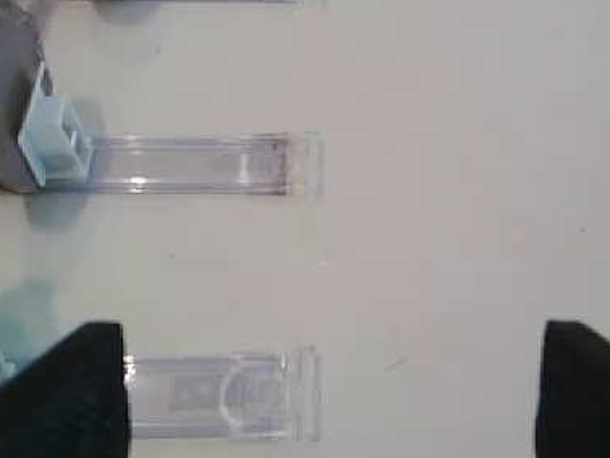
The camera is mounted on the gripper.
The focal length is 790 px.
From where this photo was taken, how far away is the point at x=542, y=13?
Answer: 0.475 m.
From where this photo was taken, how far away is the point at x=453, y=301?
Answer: 0.366 m.
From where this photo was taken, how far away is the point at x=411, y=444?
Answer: 0.329 m.
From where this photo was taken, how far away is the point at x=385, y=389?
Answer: 0.343 m.
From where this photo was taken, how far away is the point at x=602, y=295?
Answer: 0.365 m.
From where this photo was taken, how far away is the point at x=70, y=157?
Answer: 0.394 m.
